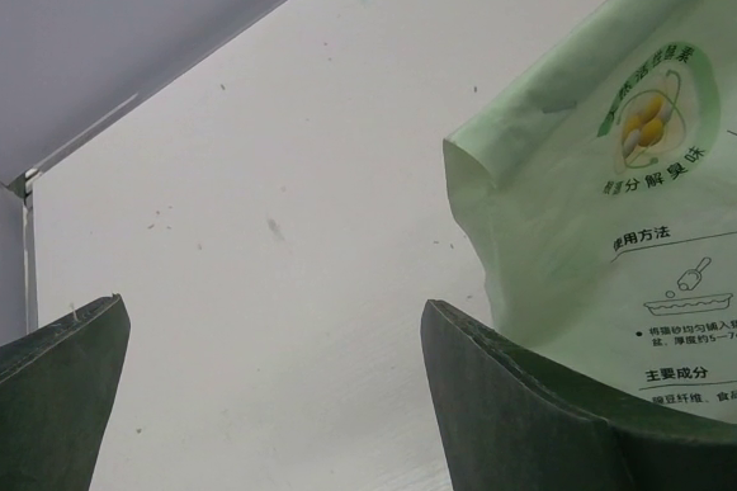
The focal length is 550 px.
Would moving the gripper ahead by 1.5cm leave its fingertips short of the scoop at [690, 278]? Yes.
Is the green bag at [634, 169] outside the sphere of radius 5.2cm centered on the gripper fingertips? Yes.
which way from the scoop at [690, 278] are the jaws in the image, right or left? left
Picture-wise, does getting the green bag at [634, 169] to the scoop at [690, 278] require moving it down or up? down
